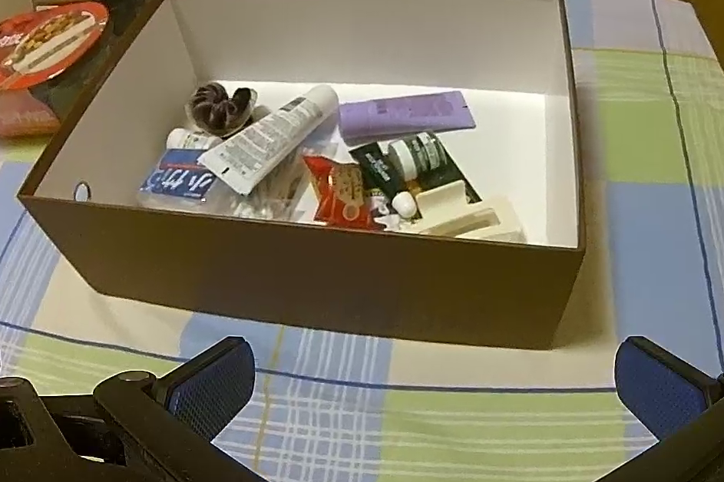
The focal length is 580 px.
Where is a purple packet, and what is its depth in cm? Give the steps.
Location: (412, 113)
Edge pixels: (339, 123), (468, 108)
Apparent span = √((468 - 339)² + (123 - 108)²) = 130 px
Actual span ≈ 11.0 cm
Distance = focal length × actual span / apparent span = 580 × 11.0 / 130 = 49.1 cm
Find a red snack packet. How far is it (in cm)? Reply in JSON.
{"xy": [339, 183], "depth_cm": 39.7}
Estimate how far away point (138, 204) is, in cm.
42.5
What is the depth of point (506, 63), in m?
0.475
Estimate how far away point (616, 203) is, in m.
0.425
